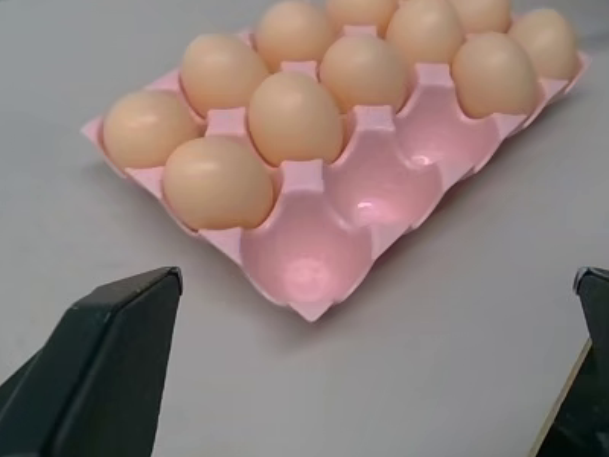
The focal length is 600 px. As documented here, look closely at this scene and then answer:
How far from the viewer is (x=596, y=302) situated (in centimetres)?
9.8

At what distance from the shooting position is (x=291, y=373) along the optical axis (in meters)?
0.221

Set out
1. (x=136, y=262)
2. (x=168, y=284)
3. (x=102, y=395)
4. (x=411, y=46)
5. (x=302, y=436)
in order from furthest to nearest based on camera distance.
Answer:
(x=411, y=46), (x=136, y=262), (x=302, y=436), (x=168, y=284), (x=102, y=395)

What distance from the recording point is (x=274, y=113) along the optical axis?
0.808ft

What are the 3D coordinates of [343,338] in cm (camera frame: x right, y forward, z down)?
(1.5, 23.2, 4.3)

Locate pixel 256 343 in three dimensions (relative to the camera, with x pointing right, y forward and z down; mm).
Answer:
(-18, 229, 44)

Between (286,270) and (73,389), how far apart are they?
0.178m

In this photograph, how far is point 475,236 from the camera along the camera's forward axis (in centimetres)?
27.0

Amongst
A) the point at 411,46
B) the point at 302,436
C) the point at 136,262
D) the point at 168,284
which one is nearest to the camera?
the point at 168,284

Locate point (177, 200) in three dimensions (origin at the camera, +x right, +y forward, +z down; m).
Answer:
(-0.047, 0.227, -0.010)

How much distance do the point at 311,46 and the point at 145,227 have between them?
0.113m

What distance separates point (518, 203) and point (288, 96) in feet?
0.399

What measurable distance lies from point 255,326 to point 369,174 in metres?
0.083

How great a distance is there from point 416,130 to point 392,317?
0.310 ft

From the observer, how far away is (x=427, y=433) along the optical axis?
0.686 ft

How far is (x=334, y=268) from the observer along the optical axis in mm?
241

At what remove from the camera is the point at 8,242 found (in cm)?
25.2

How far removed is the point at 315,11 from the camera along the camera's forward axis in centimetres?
29.2

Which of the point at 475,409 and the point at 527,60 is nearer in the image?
the point at 475,409

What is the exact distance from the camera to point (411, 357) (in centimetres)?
22.8

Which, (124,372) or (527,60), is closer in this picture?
(124,372)

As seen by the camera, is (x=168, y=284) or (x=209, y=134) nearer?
(x=168, y=284)
